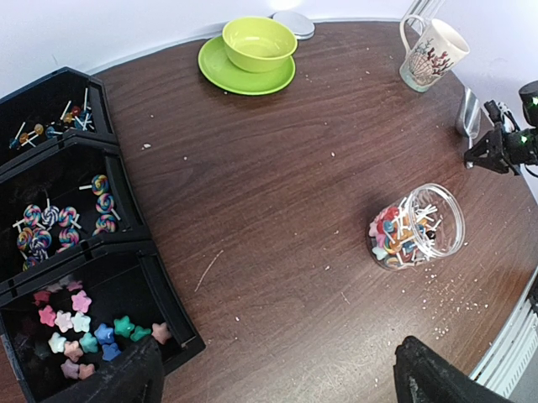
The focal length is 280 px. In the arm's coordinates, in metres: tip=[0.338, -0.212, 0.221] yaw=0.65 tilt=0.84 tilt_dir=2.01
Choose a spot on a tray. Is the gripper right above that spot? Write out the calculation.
Tray: at (177, 311)
Going straight down, the gripper lands at: (235, 331)
Error right in the picture ≈ -0.059 m
Error up in the picture ≈ 0.018 m
Picture right, in the arm's axes = (cos(yaw), sin(yaw)) = (cos(0.65), sin(0.65)) = (0.796, 0.605)
Picture up, in the arm's axes = (-sin(yaw), cos(yaw)) = (-0.605, 0.796)
Move = error right · picture right + error up · picture up = -0.059 · (0.796, 0.605) + 0.018 · (-0.605, 0.796) = (-0.058, -0.021) m
Goal = tip + move = (0.338, -0.212) + (-0.058, -0.021) = (0.280, -0.233) m
Length of the move = √((-0.058)² + (-0.021)²) = 0.062 m
Lined up (within 0.02 m)? 0.062 ≥ 0.02, so no
